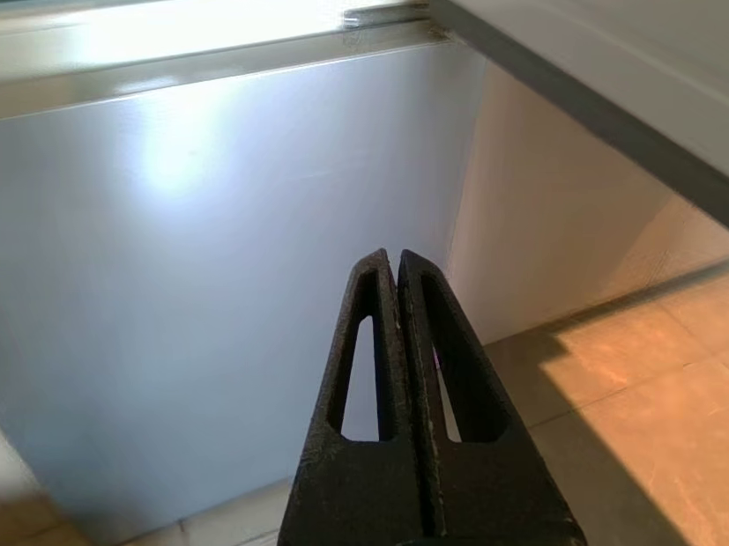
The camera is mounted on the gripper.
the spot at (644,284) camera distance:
135.5 cm
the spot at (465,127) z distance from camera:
66.8 cm
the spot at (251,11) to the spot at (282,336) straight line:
39.9 cm
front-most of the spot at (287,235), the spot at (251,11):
the spot at (251,11)
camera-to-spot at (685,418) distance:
116.7 cm
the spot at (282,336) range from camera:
76.0 cm
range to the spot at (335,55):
54.3 cm
